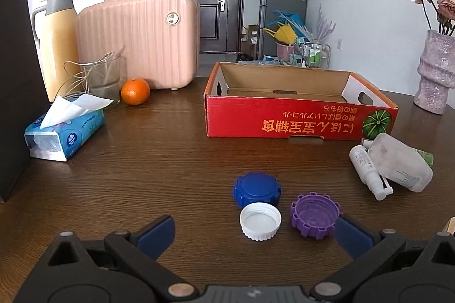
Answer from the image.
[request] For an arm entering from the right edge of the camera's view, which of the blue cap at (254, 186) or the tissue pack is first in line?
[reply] The blue cap.
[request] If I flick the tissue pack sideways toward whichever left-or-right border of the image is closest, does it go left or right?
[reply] Left.
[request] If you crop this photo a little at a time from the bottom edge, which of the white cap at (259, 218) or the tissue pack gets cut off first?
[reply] The white cap.
